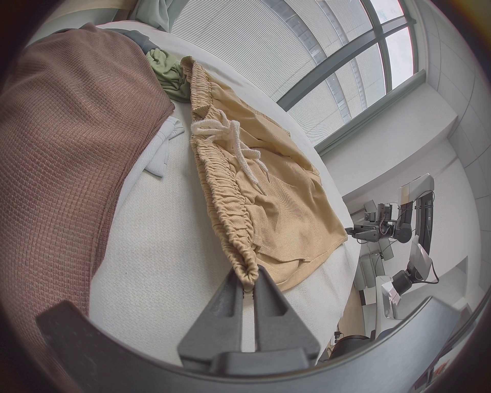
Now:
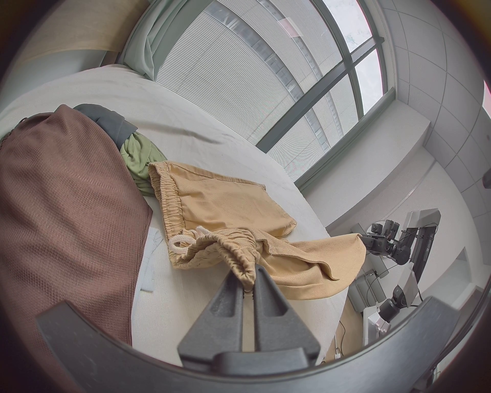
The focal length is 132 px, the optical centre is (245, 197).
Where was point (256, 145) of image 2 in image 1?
[276, 102]
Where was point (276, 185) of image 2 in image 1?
[298, 139]
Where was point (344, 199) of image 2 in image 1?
[362, 172]
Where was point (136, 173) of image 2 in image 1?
[161, 73]
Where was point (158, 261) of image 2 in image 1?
[176, 148]
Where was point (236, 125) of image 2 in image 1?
[256, 78]
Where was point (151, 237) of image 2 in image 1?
[172, 122]
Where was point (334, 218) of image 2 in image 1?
[350, 189]
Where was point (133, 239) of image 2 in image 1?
[150, 112]
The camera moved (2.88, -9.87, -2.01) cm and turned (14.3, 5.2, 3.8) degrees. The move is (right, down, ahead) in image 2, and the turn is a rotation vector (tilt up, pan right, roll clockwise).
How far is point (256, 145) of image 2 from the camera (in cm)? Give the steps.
In image 1: (276, 102)
Lens distortion: too large to triangulate
Estimated depth ≈ 145.4 cm
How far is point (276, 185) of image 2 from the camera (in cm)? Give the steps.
In image 1: (298, 139)
Lens distortion: too large to triangulate
Estimated depth ≈ 80.7 cm
